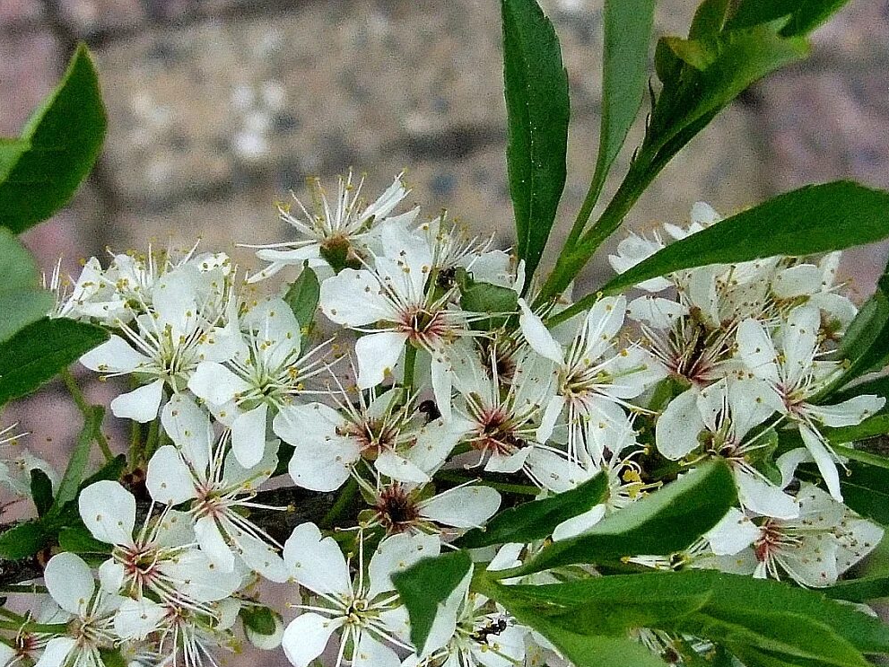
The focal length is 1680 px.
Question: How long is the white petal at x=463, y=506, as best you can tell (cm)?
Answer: 1.3

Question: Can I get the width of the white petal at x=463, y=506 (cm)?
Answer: 0.6

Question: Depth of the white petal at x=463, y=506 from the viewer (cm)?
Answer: 25.5

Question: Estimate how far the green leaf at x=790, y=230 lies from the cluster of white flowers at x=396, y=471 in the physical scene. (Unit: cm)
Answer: 6.7

